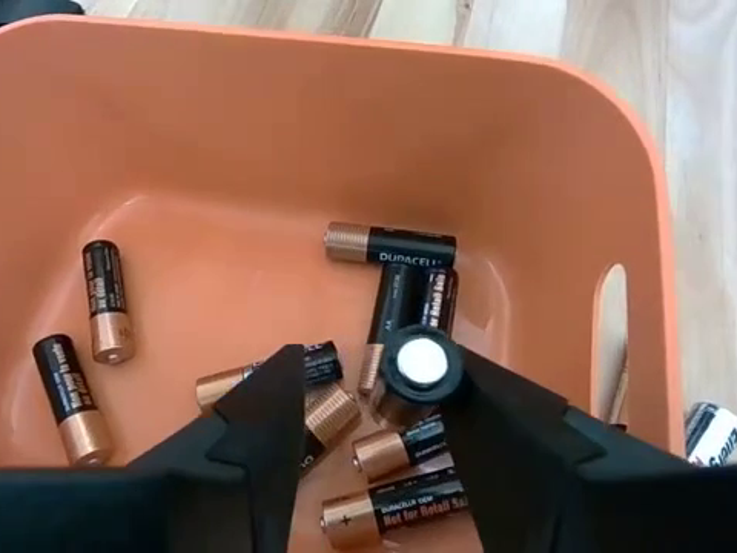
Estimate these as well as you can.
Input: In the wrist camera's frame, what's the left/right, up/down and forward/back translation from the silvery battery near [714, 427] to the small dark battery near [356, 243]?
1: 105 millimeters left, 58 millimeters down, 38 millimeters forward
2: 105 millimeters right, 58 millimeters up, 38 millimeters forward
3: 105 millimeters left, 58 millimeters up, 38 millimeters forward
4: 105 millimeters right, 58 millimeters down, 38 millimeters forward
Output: 3: 105 millimeters left, 58 millimeters up, 38 millimeters forward
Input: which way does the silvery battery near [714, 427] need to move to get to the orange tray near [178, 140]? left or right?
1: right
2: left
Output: 2: left
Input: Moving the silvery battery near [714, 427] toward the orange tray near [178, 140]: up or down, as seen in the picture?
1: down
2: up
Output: 2: up
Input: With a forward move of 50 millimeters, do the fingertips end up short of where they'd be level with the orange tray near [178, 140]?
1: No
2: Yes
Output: 2: Yes
